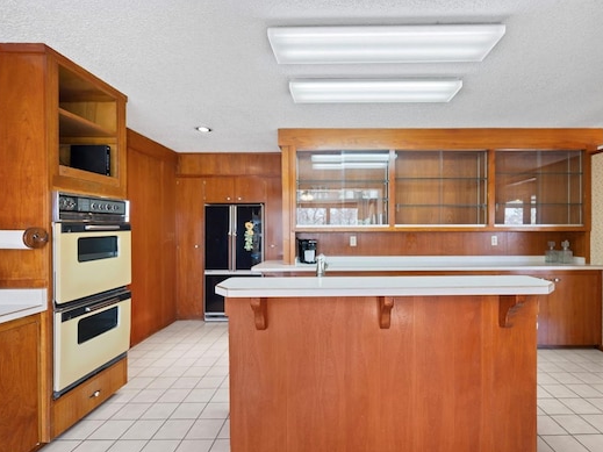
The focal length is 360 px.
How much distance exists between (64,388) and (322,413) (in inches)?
65.4

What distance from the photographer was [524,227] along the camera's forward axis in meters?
4.06

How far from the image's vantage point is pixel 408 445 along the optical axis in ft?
6.24

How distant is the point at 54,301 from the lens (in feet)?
7.58

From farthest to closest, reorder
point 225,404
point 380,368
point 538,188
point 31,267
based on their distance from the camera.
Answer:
point 538,188 > point 225,404 > point 31,267 > point 380,368

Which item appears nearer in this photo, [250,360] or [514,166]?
[250,360]

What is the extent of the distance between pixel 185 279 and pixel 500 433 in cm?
452

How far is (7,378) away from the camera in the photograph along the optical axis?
2062 mm

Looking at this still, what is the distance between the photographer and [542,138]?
3.94 metres

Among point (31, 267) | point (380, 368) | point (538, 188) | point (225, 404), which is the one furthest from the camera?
point (538, 188)

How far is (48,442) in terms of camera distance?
7.64ft

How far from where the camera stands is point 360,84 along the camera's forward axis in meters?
2.53

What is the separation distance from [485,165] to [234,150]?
3.32 meters

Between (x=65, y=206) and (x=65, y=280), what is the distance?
0.47 meters

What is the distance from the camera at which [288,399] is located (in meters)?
1.93

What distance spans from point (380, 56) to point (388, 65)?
317mm

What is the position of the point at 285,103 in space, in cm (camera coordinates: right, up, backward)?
(-13, 107, -319)

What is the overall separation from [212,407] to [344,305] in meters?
1.62

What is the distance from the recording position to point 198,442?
7.82 feet

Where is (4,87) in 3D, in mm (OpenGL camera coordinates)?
(-1780, 830, -2295)

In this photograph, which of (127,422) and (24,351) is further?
(127,422)

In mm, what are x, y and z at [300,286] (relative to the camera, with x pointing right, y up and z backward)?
(-2, -306, -1828)

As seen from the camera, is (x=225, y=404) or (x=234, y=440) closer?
(x=234, y=440)
